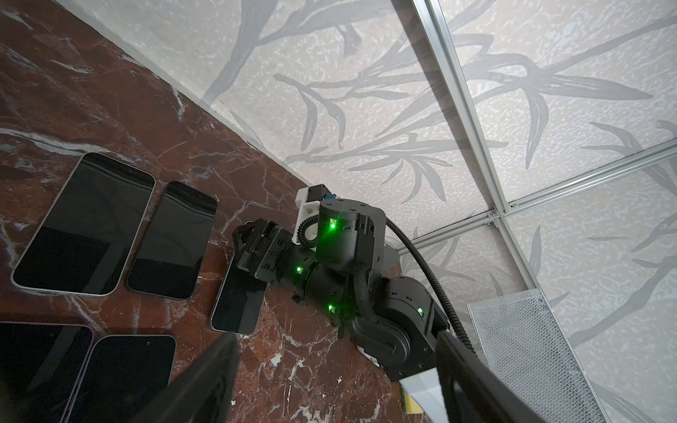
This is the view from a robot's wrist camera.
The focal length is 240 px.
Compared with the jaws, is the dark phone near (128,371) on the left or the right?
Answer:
Confirmed: left.
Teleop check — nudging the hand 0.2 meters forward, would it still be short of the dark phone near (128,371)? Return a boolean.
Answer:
False
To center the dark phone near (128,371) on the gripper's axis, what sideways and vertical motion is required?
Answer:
You'd move 0.205 meters left and 0.149 meters down.
